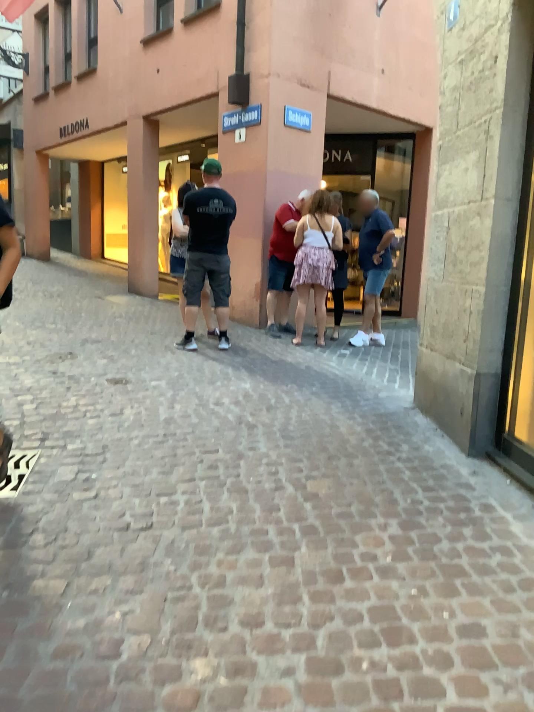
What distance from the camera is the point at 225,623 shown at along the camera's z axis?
1.81 m

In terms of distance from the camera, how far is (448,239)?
360 cm

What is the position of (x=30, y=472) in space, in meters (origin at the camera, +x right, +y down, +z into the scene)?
(-1.13, 0.60, 2.85)

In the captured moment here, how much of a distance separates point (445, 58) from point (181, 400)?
9.15 ft

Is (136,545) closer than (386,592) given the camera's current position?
No

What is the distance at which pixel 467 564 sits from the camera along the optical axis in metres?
2.19

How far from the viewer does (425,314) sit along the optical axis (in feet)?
12.8

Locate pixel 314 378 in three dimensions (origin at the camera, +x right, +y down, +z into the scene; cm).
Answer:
(39, 25, 482)

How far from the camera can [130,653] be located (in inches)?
65.4

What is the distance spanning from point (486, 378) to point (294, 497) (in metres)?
1.22

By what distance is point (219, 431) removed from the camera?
353 centimetres

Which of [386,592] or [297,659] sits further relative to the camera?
[386,592]

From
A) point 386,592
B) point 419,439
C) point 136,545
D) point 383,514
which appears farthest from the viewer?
point 419,439

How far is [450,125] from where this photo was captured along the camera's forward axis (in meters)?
3.56

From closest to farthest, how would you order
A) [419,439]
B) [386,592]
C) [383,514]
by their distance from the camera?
[386,592], [383,514], [419,439]

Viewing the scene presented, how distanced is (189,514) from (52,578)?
639mm

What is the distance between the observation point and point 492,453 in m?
3.16

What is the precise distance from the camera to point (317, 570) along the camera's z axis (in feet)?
6.93

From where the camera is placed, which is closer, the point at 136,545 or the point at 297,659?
the point at 297,659

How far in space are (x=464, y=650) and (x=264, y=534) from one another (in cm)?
88

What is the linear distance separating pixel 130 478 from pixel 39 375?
2.03 metres

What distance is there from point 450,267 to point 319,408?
1.27 metres

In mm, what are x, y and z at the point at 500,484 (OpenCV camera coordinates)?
(1154, 668, 2908)
